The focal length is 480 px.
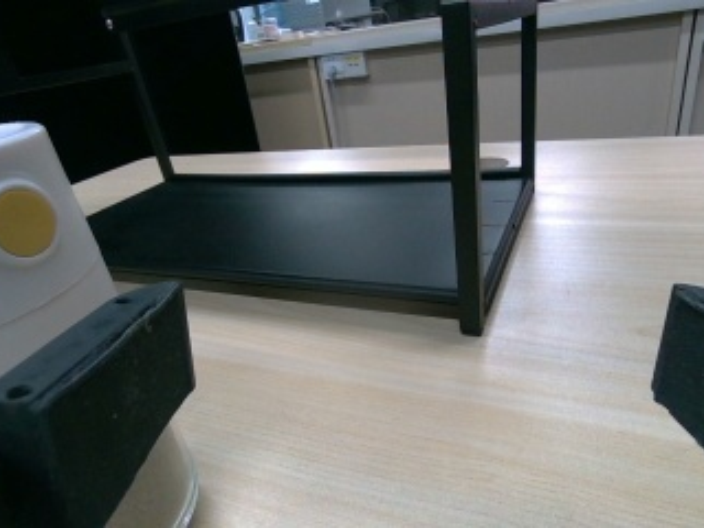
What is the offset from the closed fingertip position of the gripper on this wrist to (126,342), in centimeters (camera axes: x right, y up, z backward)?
(-4.7, -0.5, 4.0)

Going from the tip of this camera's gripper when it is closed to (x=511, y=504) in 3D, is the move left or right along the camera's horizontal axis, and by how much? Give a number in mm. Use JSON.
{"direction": "right", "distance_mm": 56}

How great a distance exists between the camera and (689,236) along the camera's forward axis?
0.387 m

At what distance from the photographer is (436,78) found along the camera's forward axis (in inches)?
69.37

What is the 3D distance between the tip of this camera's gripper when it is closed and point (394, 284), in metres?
0.241

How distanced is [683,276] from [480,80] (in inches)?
60.73

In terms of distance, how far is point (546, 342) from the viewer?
0.977ft

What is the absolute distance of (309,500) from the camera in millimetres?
226

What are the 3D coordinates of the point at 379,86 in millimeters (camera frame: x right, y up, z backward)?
(109, 692, -1865)

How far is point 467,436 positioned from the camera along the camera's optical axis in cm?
24.3

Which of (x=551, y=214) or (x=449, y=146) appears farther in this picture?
(x=551, y=214)

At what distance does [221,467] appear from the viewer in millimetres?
252

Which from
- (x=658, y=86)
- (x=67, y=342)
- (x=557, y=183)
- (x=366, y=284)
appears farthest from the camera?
(x=658, y=86)

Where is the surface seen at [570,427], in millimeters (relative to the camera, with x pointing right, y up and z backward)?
(109, -82, -233)

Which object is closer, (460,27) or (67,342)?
(67,342)

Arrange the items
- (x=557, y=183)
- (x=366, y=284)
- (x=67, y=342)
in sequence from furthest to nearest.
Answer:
(x=557, y=183) > (x=366, y=284) > (x=67, y=342)

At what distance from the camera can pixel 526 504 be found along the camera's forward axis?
0.204m

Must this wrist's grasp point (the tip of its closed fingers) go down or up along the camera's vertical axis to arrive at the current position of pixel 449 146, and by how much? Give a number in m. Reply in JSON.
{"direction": "up", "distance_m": 0.075}

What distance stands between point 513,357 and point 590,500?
0.328ft

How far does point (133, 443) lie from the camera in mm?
74

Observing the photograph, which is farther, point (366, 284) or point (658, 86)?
point (658, 86)

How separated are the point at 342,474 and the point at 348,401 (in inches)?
1.96

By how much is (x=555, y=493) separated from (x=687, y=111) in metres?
1.739

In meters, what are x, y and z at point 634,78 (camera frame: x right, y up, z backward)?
(0.927, 0.610, -1.515)

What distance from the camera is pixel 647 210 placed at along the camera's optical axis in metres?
0.443

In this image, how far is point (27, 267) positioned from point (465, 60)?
0.714ft

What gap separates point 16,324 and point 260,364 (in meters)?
0.194
